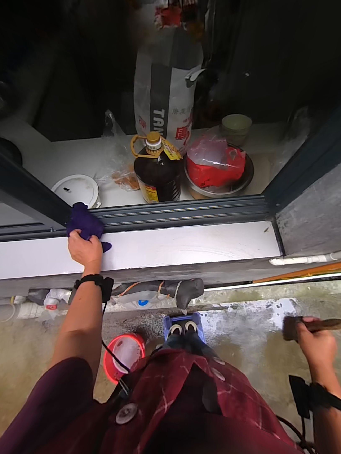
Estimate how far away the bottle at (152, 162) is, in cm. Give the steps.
Opposite edges: (156, 131), (156, 203)
Physical span ~ 27.0 cm
Span in pixels = 203 - 131 = 72 px
Focal length ~ 170 px
Distance = focal length * physical span / span in pixels = 170 * 27.0 / 72 = 63.8 cm
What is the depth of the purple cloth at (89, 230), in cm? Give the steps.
Opposite edges: (66, 224), (111, 245)
Physical span ~ 16.6 cm
Span in pixels = sqrt((111 - 66)**2 + (245 - 224)**2) = 50 px
Distance = focal length * physical span / span in pixels = 170 * 16.6 / 50 = 56.4 cm
